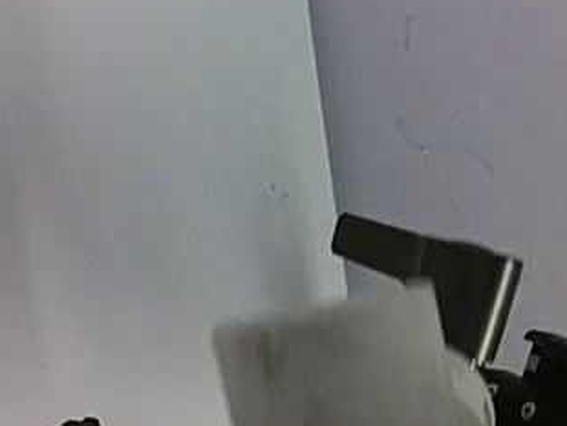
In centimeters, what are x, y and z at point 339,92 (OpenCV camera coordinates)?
(6.7, -14.7, 74.5)

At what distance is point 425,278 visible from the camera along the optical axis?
159mm

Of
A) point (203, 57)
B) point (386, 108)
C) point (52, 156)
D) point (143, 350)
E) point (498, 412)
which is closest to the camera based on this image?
point (498, 412)

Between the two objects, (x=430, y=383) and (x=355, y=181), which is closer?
(x=430, y=383)

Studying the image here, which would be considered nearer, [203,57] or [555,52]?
[203,57]

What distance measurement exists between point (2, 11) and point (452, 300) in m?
0.29

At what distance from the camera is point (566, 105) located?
64.1 cm

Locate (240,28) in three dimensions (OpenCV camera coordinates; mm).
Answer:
(-42, -170, 561)

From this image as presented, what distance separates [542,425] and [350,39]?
60.2 cm

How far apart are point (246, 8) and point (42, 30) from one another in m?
0.27

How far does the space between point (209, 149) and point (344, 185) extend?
0.30 meters

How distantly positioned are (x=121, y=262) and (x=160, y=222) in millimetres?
51

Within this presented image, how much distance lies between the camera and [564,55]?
630mm

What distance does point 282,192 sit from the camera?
623mm

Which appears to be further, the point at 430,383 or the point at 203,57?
the point at 203,57

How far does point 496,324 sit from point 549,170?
0.57 m

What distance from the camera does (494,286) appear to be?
150 mm

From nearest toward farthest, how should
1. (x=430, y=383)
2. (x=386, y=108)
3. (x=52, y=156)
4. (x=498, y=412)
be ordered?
1. (x=430, y=383)
2. (x=498, y=412)
3. (x=52, y=156)
4. (x=386, y=108)

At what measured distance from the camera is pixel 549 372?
22.3 centimetres

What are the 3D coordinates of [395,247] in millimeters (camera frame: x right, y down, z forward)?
(31, 10, 173)

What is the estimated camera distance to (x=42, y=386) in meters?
0.33

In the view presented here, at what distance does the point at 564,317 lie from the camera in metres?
0.69

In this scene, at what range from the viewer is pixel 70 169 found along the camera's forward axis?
0.36 metres
